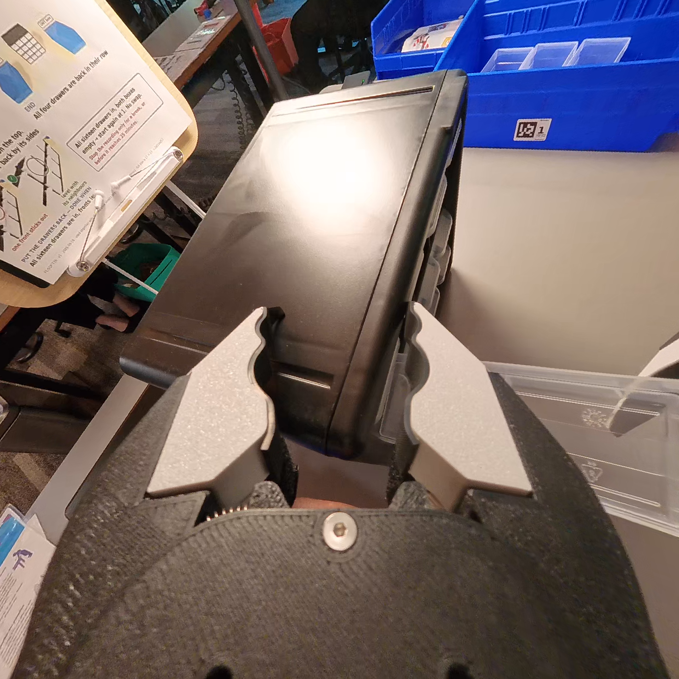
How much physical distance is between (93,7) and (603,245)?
62.2 centimetres

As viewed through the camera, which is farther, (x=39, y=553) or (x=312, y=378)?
(x=39, y=553)

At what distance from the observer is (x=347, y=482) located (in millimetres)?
308

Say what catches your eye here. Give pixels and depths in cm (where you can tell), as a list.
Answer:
- green bin (147, 264)
- wooden stand (183, 126): 39.3 cm
- black drawer cabinet (312, 220): 17.3 cm
- grey table (551, 238): 35.3 cm

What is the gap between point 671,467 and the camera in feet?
0.430

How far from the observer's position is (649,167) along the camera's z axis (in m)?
0.353

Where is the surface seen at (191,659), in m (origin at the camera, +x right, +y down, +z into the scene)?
(-0.020, 0.042, 0.038)

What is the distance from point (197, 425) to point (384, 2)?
2684mm

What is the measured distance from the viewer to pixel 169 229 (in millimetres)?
2155

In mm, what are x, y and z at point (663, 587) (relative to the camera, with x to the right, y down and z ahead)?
(244, 187, 214)

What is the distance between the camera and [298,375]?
0.438 feet

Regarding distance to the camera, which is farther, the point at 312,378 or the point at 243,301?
the point at 243,301

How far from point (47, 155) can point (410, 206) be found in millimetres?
402

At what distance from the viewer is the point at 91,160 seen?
333 millimetres

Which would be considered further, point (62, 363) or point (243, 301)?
point (62, 363)

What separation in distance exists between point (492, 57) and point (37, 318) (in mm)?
1757

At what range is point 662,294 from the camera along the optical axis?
11.54 inches

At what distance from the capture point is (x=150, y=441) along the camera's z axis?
0.071m
